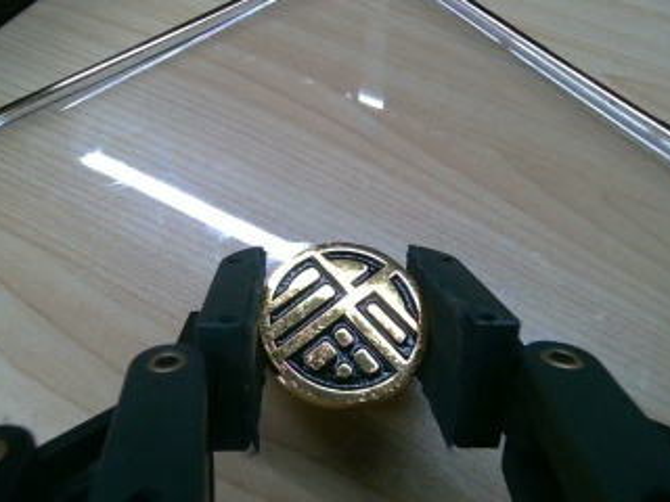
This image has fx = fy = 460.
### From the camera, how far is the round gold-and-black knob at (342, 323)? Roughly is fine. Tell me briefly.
Depth: 8 centimeters.

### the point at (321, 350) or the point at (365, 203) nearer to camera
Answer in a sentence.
The nearer one is the point at (321, 350).

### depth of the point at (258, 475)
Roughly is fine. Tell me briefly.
10 centimeters, roughly.

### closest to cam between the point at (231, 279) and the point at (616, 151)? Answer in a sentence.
Pretty sure it's the point at (231, 279).

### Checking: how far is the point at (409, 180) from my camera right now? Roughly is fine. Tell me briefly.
Roughly 14 centimeters.

